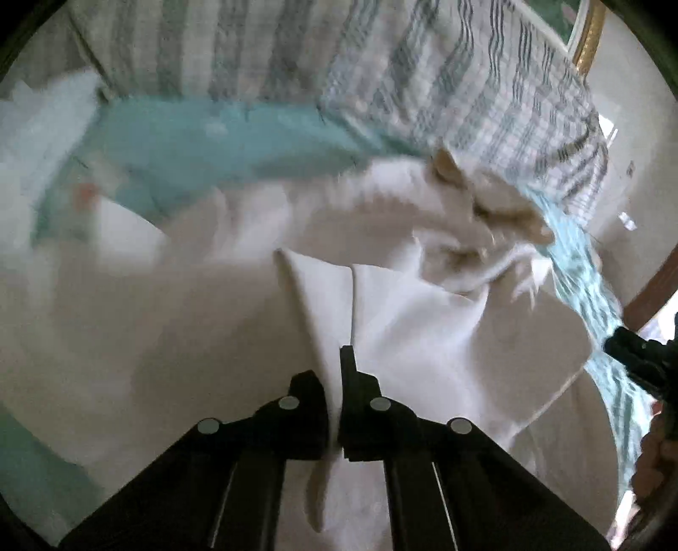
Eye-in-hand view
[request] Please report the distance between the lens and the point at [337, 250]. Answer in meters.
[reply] 0.203 meters
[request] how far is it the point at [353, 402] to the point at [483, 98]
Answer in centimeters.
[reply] 48.0 centimeters
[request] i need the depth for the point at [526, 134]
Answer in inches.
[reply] 13.9 inches
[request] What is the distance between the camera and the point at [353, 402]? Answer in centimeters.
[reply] 8.2 centimeters
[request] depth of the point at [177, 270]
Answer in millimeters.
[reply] 145 millimeters
